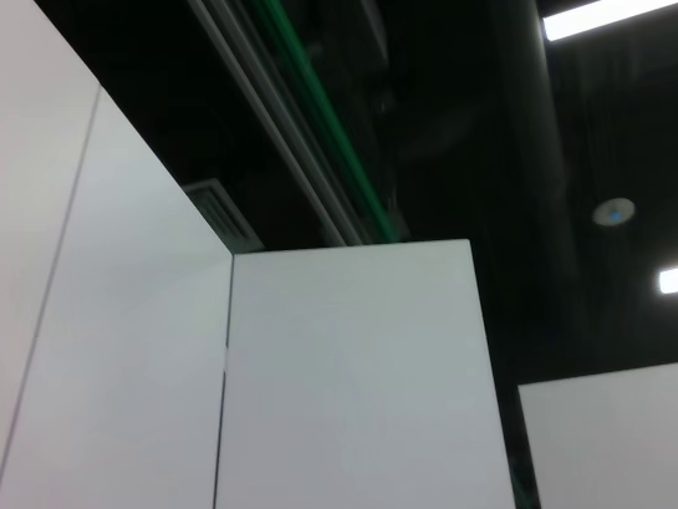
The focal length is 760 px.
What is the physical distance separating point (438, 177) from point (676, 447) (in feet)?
8.23

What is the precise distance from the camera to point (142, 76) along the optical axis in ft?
9.94

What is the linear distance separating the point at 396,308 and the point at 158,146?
7.909ft

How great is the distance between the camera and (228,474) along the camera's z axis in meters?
1.12

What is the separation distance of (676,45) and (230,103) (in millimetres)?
1782

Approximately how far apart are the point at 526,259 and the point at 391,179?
963mm

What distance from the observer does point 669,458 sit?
4.715ft

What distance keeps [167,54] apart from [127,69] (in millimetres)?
207

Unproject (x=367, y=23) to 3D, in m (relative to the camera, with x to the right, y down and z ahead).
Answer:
(0.116, -0.943, 3.081)

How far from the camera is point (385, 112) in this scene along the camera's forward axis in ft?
11.48

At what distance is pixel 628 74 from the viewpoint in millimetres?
3150

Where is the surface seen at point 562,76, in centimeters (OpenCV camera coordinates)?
(93.3, -74.5, 319.8)

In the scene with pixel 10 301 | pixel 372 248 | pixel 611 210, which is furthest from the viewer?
pixel 611 210

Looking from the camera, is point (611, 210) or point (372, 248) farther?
point (611, 210)

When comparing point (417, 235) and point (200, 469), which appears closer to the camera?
point (200, 469)

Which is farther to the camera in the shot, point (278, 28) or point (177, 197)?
point (278, 28)

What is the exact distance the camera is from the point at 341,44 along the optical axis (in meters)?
3.18

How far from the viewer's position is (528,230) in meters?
4.07

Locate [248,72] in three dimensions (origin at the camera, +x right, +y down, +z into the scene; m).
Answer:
(-0.351, -0.704, 2.915)

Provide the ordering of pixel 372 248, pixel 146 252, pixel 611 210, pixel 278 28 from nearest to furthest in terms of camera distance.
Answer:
1. pixel 146 252
2. pixel 372 248
3. pixel 278 28
4. pixel 611 210

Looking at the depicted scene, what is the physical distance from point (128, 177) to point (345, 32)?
2243 millimetres

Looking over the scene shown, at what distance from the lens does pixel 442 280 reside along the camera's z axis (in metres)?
1.28

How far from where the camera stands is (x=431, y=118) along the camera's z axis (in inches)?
138.30
